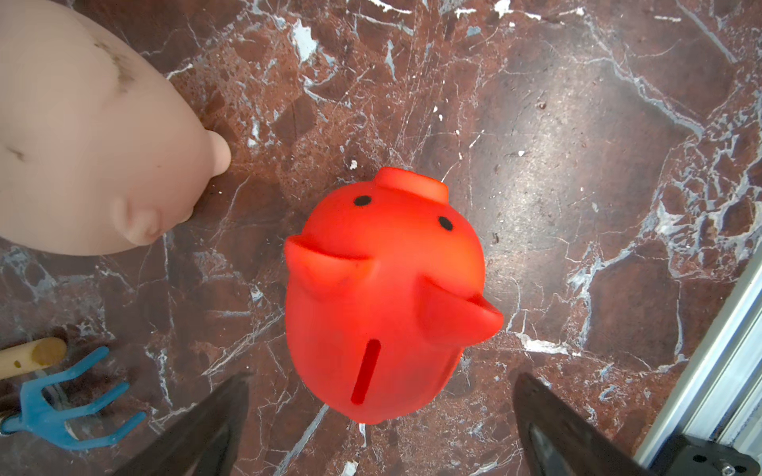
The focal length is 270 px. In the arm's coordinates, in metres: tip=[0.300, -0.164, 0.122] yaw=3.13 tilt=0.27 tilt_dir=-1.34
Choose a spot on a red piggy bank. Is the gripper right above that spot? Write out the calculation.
Red piggy bank: pixel (383, 296)
Where the gripper would land: (389, 275)
Offset right in the picture ≈ 0.001 m
Offset up in the picture ≈ 0.026 m (measured parallel to the ground, though from here the point appears below the landing spot)
Picture right, in the arm's axes = (cos(yaw), sin(yaw)) = (cos(3.13), sin(3.13)) = (-1.000, 0.012)
Picture up, in the arm's axes = (-sin(yaw), cos(yaw)) = (-0.012, -1.000)
Move = offset right × picture right + offset up × picture up = 0.001 × (-1.000, 0.012) + 0.026 × (-0.012, -1.000) = (-0.001, -0.026) m
New position = tip + move = (0.300, -0.164) + (-0.001, -0.026) = (0.299, -0.190) m
Length of the move = √((-0.001)² + (-0.026)²) = 0.026 m
Lined up (within 0.02 m)? 0.026 ≥ 0.02, so no
